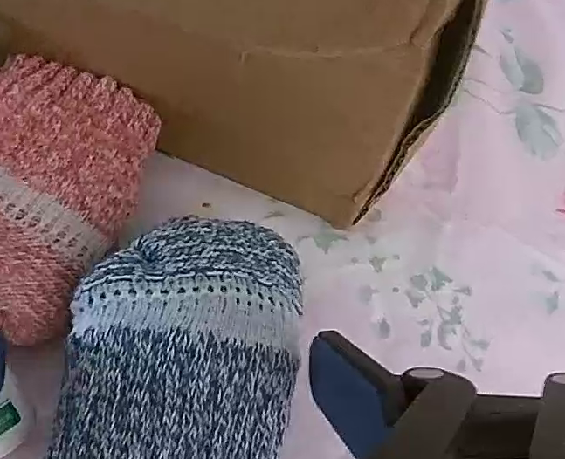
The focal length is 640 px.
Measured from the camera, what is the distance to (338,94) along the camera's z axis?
0.16m

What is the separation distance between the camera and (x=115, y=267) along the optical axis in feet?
0.49

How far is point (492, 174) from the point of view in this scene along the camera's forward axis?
0.23m

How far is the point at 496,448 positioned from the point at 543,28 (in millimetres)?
261

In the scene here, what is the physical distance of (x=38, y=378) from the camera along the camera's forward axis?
0.17 meters

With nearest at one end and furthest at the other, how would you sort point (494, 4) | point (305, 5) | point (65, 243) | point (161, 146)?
point (305, 5)
point (65, 243)
point (161, 146)
point (494, 4)

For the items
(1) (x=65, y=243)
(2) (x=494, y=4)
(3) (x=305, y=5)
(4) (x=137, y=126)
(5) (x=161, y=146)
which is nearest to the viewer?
(3) (x=305, y=5)

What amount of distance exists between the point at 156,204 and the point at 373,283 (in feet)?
0.24

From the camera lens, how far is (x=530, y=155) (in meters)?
0.24

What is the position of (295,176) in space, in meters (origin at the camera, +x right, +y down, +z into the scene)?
(0.004, -0.016, 0.197)

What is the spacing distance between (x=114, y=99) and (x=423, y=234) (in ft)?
0.35

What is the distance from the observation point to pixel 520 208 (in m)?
0.23

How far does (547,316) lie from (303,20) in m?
0.13

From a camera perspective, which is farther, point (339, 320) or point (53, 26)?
point (339, 320)

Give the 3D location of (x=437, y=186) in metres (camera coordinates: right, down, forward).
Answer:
(0.056, -0.015, 0.228)

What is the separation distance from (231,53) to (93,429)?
0.10 m

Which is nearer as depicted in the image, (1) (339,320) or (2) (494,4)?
(1) (339,320)

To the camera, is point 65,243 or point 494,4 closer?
point 65,243

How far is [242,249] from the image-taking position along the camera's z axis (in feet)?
0.52

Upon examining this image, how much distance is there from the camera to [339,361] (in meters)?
0.12

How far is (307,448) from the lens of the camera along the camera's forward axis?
0.17 m

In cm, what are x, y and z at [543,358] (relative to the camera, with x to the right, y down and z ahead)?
(8.7, 4.2, 20.0)
